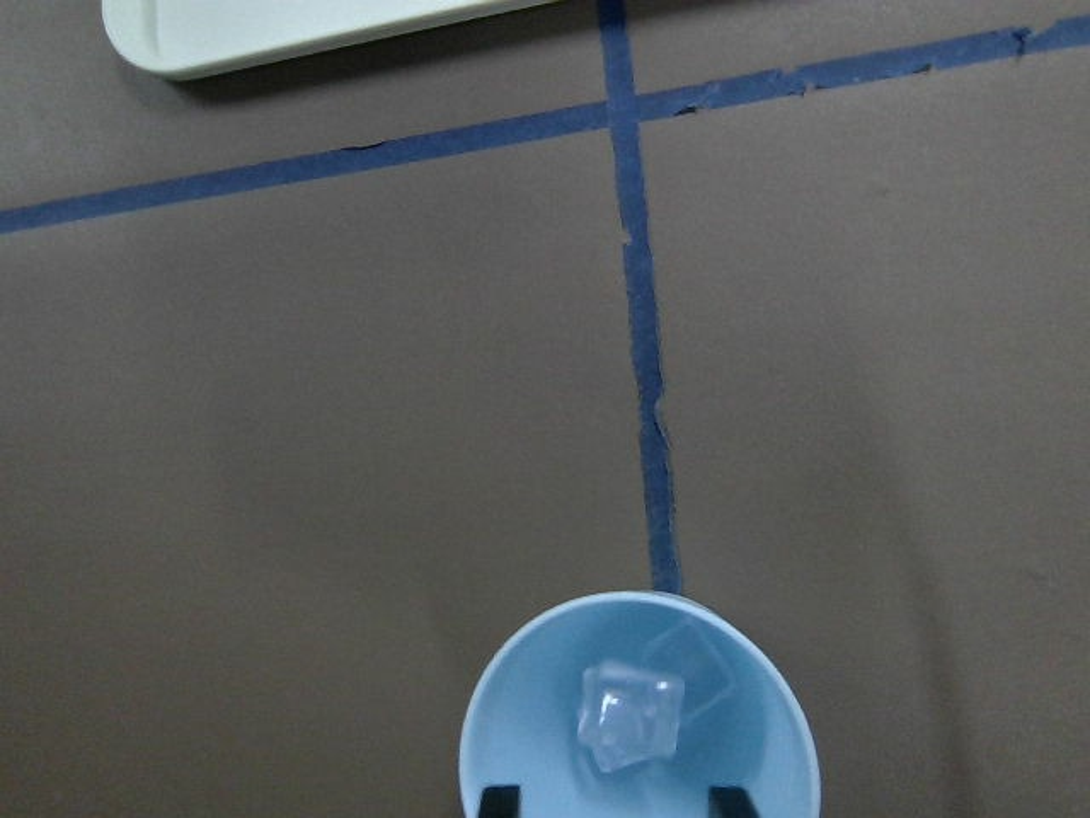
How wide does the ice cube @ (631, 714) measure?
2.9 cm
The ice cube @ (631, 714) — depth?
23.3 cm
